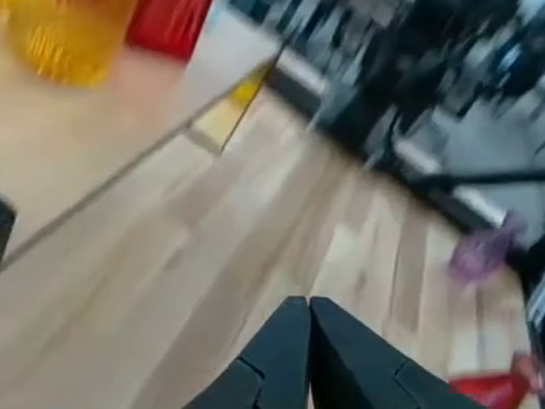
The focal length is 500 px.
Any idea how far the spot at (305, 351) is from the spot at (322, 288) in millimeters?
Answer:
450 mm
Camera-to-spot at (22, 77) range in millimeters?
Answer:
273 mm
Give the depth of the spot at (43, 395) relative to the camera. I need it in millimeters.
Answer:
302 mm
quick q: the spot at (60, 327) under 500 mm from the cam?
Answer:
yes
What's the distance to the spot at (305, 351) from the camera position in millimeters?
Answer:
76 mm
Of the spot at (322, 288) and the spot at (299, 124), which has the smaller depth?
Answer:
the spot at (322, 288)
Estimate the distance that separates the spot at (43, 395) and the spot at (313, 106). I need it in millimeters.
Answer:
607 mm
